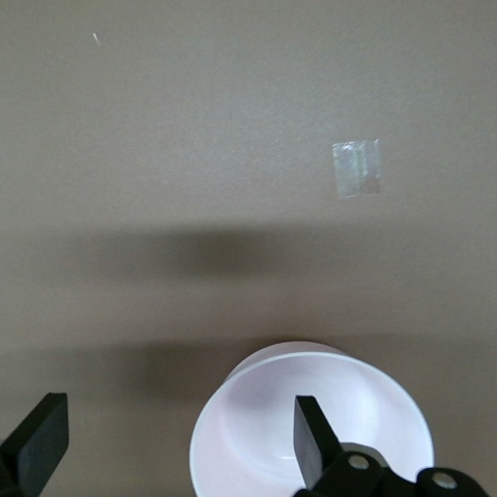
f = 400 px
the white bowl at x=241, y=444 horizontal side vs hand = right
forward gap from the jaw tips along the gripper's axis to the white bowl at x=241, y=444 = 7.4 centimeters
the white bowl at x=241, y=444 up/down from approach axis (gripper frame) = down by 6.1 centimeters
